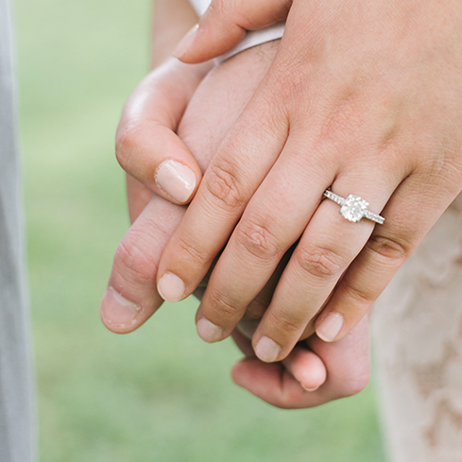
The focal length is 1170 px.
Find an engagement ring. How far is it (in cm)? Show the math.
Position in the image: (353, 208)
Edge pixels: (323, 194), (383, 222)
Apparent size = sqrt((383 - 323)^2 + (222 - 194)^2) = 66 px
Real size ≈ 2.0 cm
Distance from the camera = focal length * real size / apparent size = 1170 * 2.0 / 66 = 35.5 cm
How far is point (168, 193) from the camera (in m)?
0.39
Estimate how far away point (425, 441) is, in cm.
48.9
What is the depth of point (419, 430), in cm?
49.3
